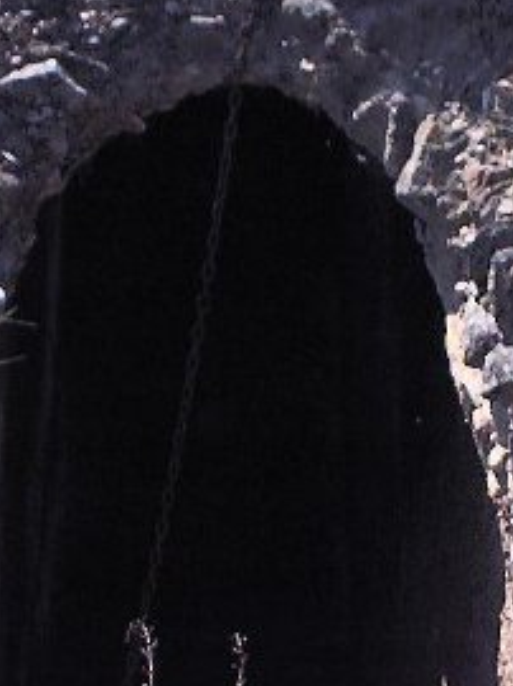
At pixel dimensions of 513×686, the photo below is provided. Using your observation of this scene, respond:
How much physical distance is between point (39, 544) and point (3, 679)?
2.77ft

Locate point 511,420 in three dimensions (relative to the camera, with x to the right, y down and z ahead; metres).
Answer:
(0.62, 0.19, 5.13)

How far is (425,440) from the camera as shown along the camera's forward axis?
7.28 metres

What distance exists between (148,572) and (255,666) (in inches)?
22.4

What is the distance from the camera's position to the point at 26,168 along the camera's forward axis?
563cm

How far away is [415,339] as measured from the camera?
737 cm

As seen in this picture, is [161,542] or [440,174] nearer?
[440,174]

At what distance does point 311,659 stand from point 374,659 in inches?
25.1

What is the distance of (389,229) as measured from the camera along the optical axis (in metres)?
7.36

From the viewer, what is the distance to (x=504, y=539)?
5.18 meters

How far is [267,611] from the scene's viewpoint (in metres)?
8.57

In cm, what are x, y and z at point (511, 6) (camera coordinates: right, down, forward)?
(67, -88, 567)

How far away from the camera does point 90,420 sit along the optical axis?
312 inches

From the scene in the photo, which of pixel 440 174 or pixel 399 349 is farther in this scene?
pixel 399 349

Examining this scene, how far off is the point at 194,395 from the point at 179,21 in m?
2.84

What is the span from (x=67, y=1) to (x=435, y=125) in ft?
3.47

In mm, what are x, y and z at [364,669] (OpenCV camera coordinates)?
(403, 1214, 7806)

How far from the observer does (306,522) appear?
8.61 metres

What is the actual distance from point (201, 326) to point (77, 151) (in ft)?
8.06

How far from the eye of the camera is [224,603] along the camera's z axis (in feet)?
28.1
